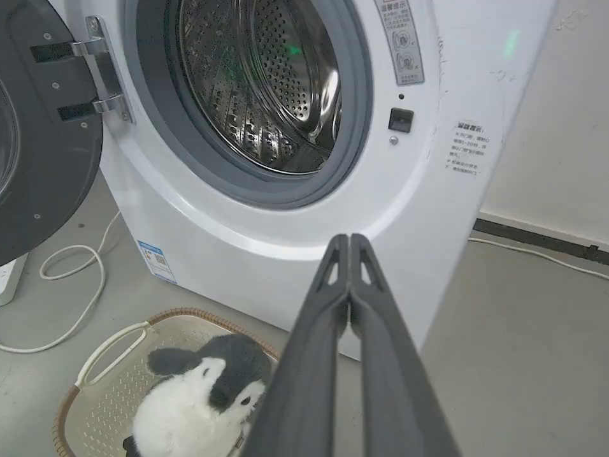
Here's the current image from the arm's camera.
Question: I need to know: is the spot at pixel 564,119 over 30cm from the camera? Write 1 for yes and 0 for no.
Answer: 1

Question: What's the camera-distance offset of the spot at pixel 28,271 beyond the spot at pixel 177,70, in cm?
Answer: About 33.8cm.

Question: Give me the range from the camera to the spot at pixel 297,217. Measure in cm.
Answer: About 47.0cm.

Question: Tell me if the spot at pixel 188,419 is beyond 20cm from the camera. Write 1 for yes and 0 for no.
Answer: 1

